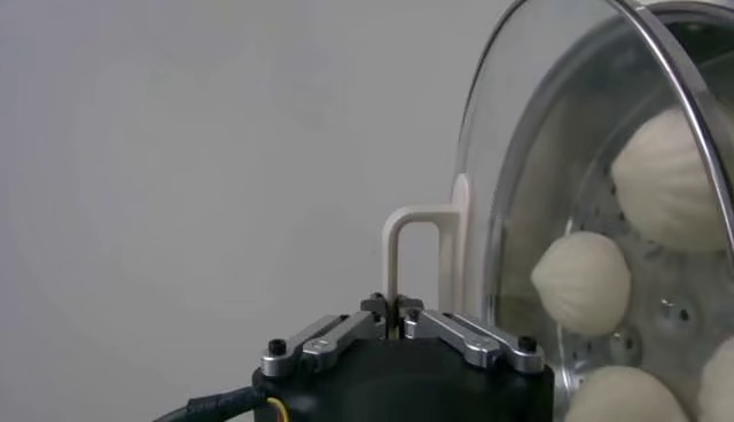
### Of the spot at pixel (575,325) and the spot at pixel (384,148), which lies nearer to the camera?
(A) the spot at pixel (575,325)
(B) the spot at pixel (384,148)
A

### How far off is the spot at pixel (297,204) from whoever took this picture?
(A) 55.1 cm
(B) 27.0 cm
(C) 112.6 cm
A

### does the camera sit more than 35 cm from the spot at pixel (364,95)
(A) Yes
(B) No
A

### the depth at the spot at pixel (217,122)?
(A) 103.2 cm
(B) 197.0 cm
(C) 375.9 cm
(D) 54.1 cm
D

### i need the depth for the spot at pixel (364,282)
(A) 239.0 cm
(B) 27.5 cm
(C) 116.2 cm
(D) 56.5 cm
D

